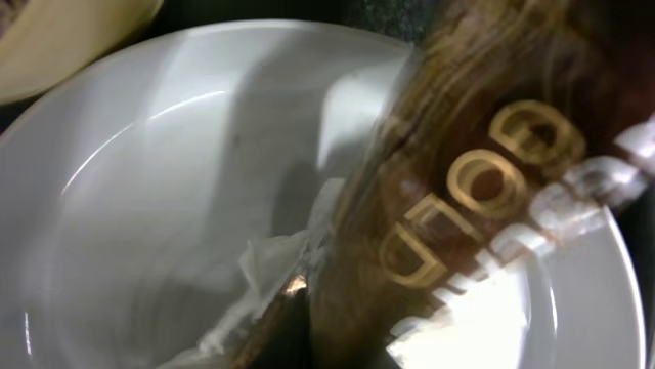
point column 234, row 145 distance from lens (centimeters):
9
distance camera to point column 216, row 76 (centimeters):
8
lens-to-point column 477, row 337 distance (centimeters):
10
